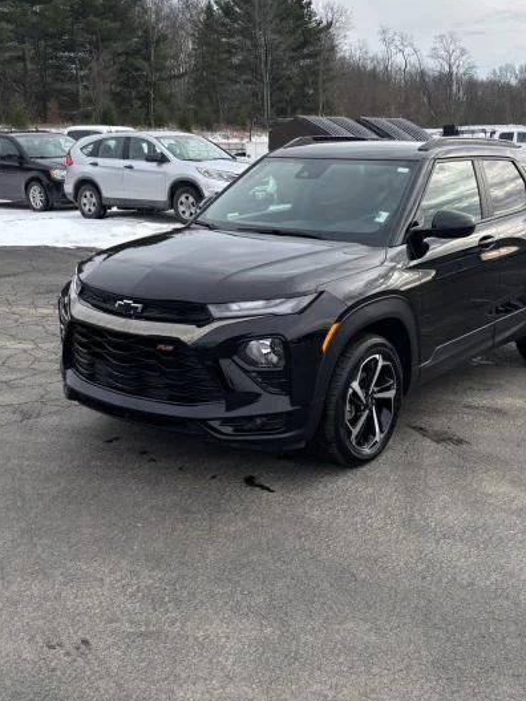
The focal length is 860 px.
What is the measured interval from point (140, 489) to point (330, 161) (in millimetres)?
2511

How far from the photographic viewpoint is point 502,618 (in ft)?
10.4

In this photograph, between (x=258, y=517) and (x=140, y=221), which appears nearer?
(x=258, y=517)

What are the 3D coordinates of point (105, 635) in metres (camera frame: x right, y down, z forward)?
(-0.56, 1.02, 3.13)

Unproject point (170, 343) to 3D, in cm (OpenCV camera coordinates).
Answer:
(-43, -4, 410)

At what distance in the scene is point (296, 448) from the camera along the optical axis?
421cm

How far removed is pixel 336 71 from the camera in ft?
216

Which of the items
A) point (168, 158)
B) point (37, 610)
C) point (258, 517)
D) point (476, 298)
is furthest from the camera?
point (168, 158)

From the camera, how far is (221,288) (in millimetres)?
4141

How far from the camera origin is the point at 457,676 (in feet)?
9.34

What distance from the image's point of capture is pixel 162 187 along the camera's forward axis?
1540 centimetres

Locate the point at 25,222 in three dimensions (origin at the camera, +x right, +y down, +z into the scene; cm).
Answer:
(-436, -237, 1611)

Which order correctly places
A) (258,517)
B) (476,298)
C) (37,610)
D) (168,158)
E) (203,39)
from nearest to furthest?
1. (37,610)
2. (258,517)
3. (476,298)
4. (168,158)
5. (203,39)

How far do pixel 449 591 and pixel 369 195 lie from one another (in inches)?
101

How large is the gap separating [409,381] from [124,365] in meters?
1.60

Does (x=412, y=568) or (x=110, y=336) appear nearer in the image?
(x=412, y=568)

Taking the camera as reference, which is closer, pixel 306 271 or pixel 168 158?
pixel 306 271

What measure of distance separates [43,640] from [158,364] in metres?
1.46

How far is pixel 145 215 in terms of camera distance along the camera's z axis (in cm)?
1681

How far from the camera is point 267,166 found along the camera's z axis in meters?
5.85

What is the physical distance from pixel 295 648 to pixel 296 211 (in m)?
2.91

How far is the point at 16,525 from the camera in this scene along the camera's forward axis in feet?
13.1

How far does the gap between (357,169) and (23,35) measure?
48797 mm
